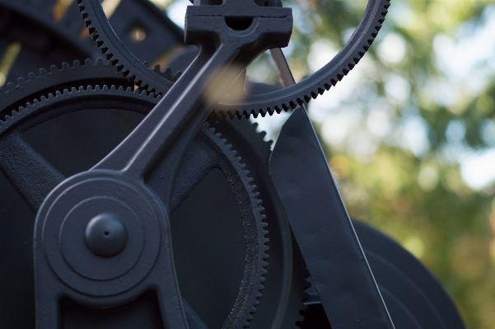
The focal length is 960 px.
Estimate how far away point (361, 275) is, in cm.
151.9
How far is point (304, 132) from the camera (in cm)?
159.3
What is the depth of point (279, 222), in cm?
162.3
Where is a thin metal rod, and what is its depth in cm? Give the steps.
Position in the image: (282, 67)
Opposite edges: (274, 48), (291, 85)
Span in pixels = √((291 - 274)² + (85 - 48)²) = 41 px
Real span ≈ 7.0 cm
Distance from the camera = focal length · real span / span in pixels = 960 · 7.0 / 41 = 163.9 cm
